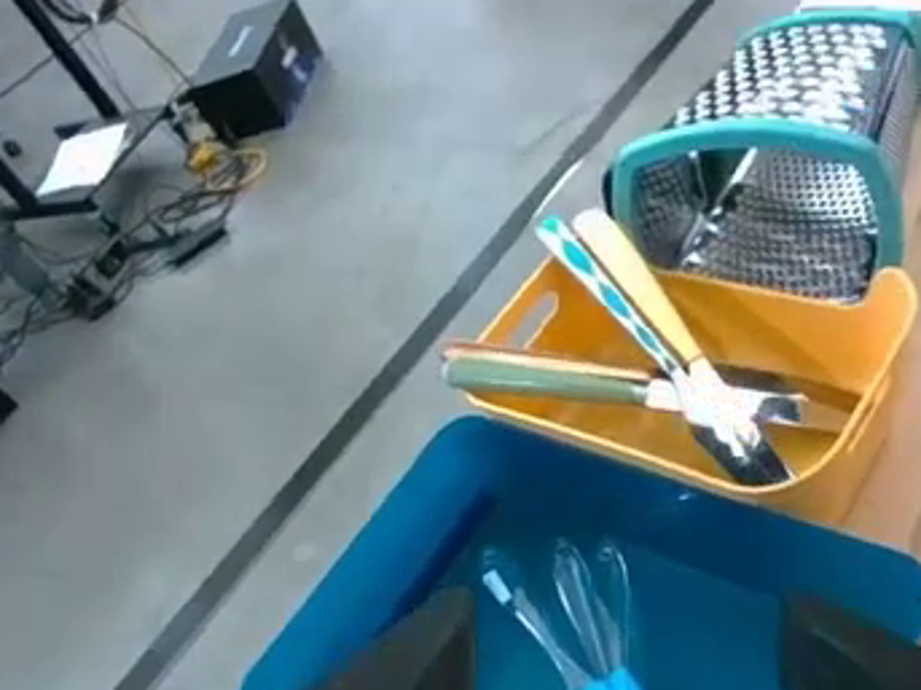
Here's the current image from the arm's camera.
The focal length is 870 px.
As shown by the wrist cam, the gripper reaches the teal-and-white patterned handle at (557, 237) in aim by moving up.
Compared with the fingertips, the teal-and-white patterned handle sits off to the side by 0.8 cm to the left.
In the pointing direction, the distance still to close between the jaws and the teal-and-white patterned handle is 40.3 cm.
